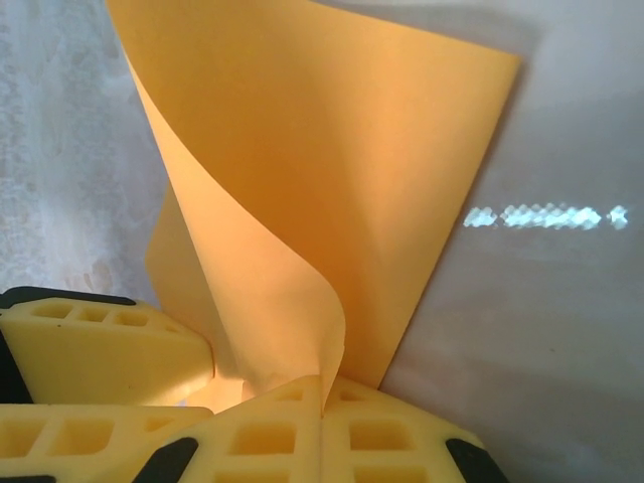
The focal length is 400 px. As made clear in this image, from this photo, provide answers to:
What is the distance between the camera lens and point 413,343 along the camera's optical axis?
7.6 cm

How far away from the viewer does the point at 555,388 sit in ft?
0.197

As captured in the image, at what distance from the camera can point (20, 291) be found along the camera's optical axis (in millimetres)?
125

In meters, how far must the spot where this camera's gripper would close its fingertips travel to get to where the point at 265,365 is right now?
0.020

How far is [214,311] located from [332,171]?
6.4cm

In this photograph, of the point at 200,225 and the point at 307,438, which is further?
the point at 200,225

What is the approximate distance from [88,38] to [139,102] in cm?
5.0

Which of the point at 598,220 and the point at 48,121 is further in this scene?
the point at 48,121

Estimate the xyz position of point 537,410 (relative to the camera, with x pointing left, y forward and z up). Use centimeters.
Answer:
(-3.4, 6.2, -2.6)

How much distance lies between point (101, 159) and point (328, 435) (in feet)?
0.500

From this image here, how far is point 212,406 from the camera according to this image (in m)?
0.124

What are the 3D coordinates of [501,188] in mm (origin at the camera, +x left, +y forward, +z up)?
(-28, 61, 9)

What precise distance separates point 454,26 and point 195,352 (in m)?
0.107

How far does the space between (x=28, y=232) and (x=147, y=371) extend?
22.1 centimetres

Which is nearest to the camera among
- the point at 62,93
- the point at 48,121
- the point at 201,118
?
the point at 201,118

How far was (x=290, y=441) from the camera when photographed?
69 mm

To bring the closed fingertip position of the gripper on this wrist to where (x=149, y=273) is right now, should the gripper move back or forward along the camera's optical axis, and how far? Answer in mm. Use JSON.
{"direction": "forward", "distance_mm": 52}

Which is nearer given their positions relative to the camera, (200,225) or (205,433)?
(205,433)

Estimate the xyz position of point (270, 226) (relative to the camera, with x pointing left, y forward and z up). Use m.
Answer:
(0.012, 0.093, 0.004)

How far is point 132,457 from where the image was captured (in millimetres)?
63

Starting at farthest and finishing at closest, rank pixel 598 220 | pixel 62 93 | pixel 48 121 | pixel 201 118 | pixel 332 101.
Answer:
pixel 48 121 > pixel 62 93 > pixel 201 118 > pixel 332 101 > pixel 598 220

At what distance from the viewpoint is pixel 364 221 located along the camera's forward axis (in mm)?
77

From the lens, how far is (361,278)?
0.081 meters

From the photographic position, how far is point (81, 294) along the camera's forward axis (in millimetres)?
131

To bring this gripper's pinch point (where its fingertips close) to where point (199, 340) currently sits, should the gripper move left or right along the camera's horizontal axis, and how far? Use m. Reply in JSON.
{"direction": "left", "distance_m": 0.039}

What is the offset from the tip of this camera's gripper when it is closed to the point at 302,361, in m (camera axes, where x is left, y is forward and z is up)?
(0.005, 0.003, 0.007)

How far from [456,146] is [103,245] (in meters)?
0.166
